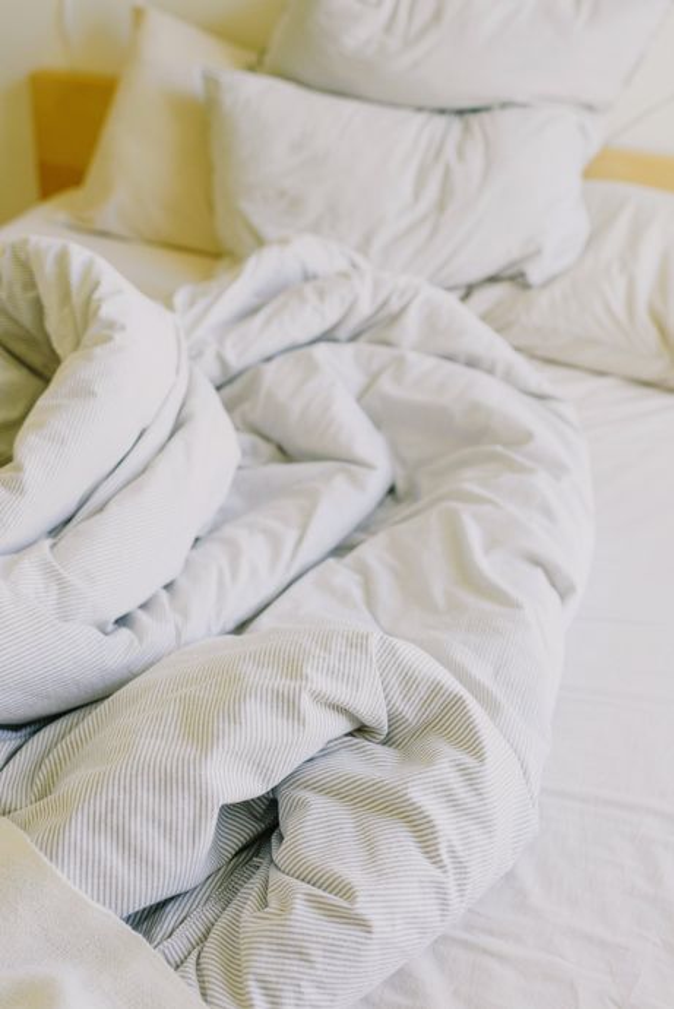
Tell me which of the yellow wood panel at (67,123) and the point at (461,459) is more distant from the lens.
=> yellow wood panel at (67,123)
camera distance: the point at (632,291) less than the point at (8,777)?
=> no
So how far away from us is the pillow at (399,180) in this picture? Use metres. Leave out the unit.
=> 3.0
